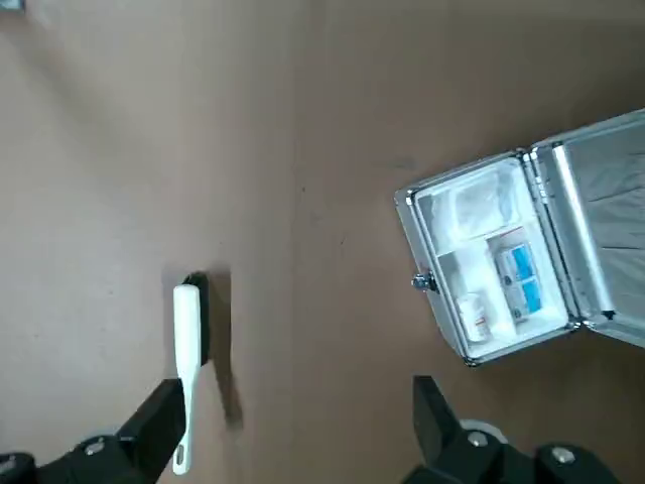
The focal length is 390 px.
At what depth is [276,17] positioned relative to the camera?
1.913 ft

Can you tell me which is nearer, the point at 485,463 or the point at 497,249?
the point at 485,463

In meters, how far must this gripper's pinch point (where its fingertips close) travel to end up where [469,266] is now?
0.42

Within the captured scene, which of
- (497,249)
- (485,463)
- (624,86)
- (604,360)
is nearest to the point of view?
(485,463)

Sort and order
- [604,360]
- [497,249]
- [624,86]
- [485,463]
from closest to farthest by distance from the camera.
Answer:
[485,463], [497,249], [624,86], [604,360]

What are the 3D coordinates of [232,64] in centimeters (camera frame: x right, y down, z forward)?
(-13.9, -27.3, 59.0)

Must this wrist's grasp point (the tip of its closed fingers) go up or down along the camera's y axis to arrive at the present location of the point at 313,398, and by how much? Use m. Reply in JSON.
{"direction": "down", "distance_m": 0.202}

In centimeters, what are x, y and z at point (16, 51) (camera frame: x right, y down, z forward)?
(-46.8, -29.3, 59.3)

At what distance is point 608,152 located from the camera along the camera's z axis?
1.319 feet

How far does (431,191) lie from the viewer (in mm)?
495

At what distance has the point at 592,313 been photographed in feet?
1.64

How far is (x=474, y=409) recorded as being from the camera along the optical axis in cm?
64.2

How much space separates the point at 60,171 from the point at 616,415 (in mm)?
982

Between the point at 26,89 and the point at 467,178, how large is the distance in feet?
2.19

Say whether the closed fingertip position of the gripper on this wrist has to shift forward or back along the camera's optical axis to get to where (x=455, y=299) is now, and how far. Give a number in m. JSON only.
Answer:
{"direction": "forward", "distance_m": 0.370}

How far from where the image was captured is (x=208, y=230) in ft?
2.02

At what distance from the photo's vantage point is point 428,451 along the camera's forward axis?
117mm

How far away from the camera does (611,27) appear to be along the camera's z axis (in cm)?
57.7

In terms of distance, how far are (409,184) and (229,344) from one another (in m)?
0.39

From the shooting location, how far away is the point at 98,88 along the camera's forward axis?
0.60 meters

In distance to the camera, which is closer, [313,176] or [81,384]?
[313,176]

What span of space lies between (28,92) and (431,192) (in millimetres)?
625

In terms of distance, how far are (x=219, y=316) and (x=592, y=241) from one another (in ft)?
1.76

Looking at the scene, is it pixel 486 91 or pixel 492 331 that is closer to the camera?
pixel 492 331

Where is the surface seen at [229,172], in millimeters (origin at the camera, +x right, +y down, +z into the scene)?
(-147, -110, 608)

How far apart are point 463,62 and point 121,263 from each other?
0.62 metres

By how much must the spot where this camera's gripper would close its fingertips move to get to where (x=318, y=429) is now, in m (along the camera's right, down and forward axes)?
(0.000, 0.255, 0.493)
